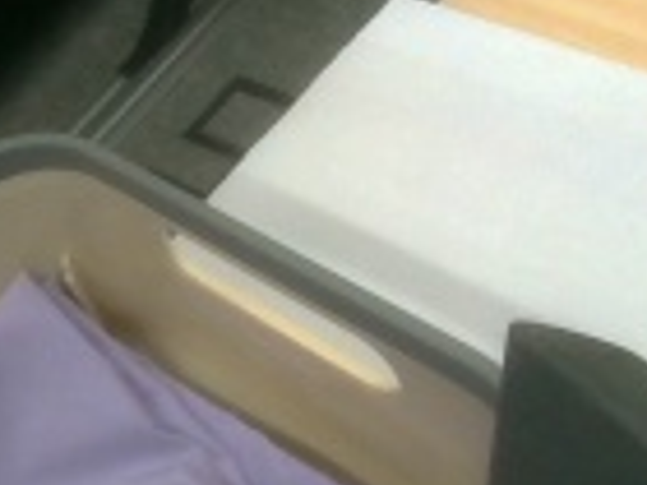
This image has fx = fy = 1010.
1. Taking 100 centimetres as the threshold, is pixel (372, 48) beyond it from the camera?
Nope
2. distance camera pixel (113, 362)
30.2 centimetres
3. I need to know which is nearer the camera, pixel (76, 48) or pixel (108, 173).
Pixel (108, 173)
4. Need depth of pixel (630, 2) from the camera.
42.8 centimetres
